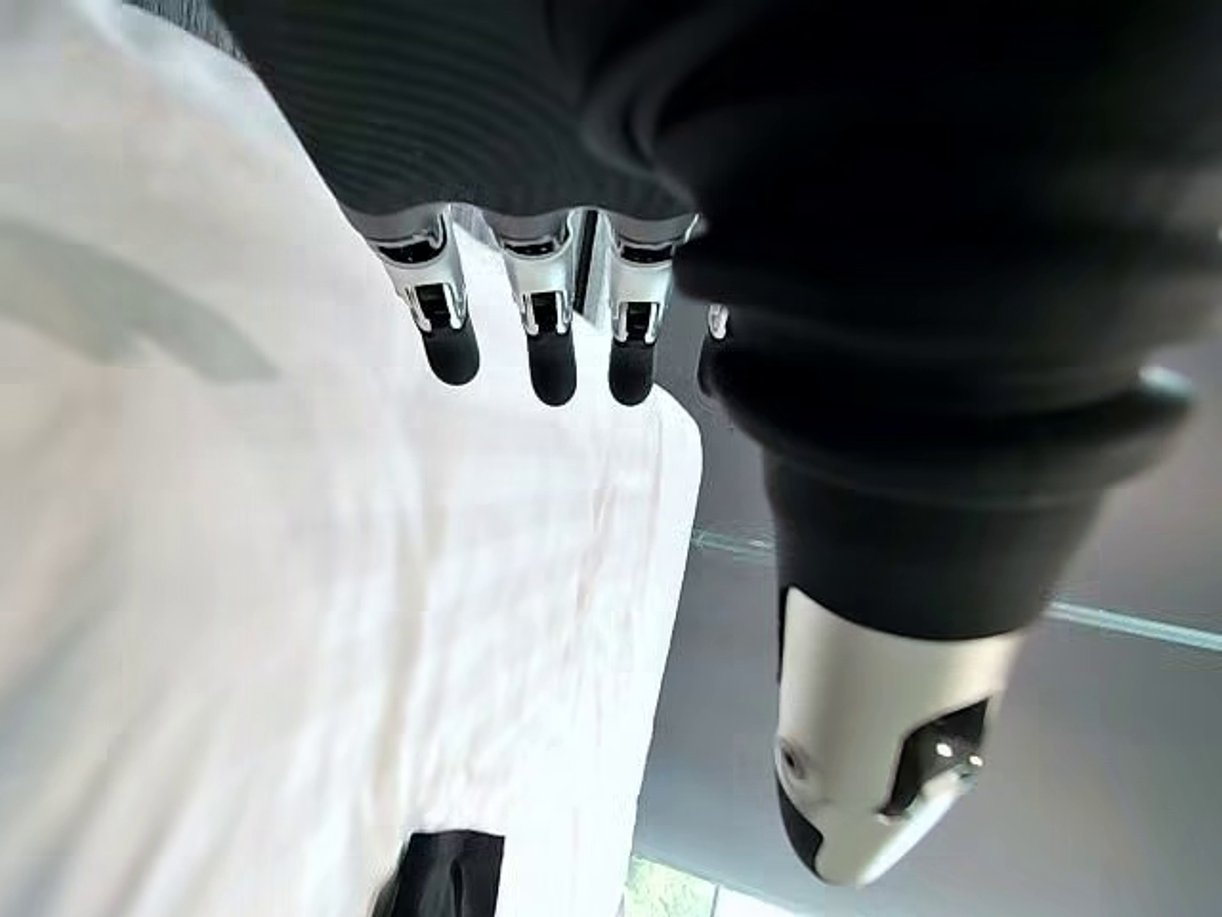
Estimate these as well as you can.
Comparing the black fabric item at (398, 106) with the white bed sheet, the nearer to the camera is the black fabric item.
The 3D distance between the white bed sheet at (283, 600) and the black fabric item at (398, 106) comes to 233 mm.
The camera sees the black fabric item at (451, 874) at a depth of 378 mm.
